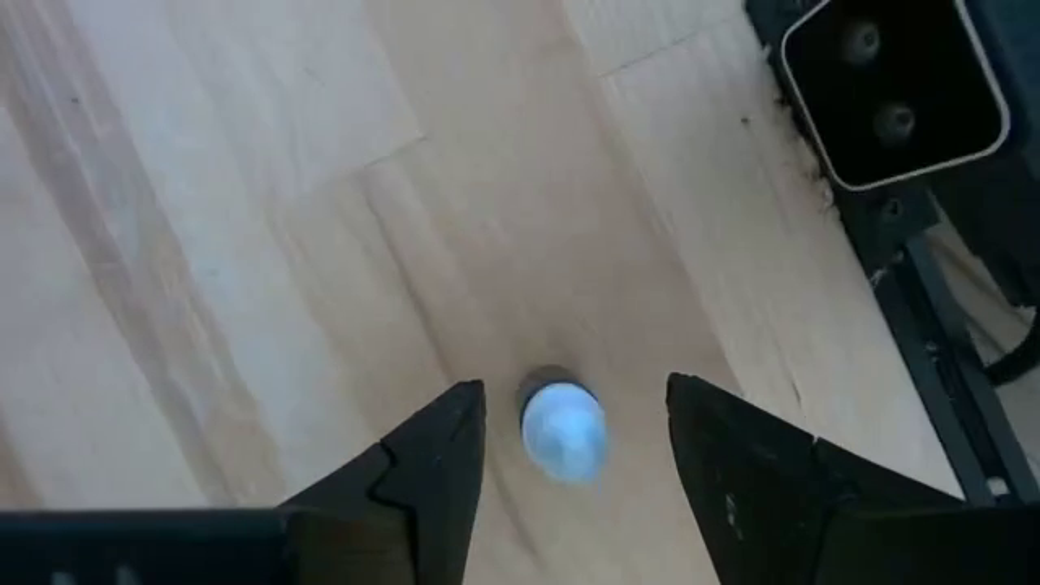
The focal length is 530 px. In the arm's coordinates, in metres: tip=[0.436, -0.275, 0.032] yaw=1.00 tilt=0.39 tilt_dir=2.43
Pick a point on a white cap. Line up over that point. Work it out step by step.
White cap: at (572, 452)
Going straight down, the gripper lands at: (556, 375)
Offset right in the image ≈ 0.000 m
Offset up in the image ≈ -0.012 m
Image right, in the arm's axes = (cos(yaw), sin(yaw)) = (cos(1.00), sin(1.00)) = (0.540, 0.841)
Image up, in the arm's axes = (-sin(yaw), cos(yaw)) = (-0.841, 0.540)
Move = offset right × image right + offset up × image up = 0.000 × (0.540, 0.841) + (-0.012) × (-0.841, 0.540) = (0.010, -0.006) m
Goal = tip + move = (0.436, -0.275) + (0.010, -0.006) = (0.446, -0.281) m
Distance to move = √(0.010² + (-0.006)²) = 0.012 m
Already lined up (within 0.02 m)? 0.012 < 0.02, so yes
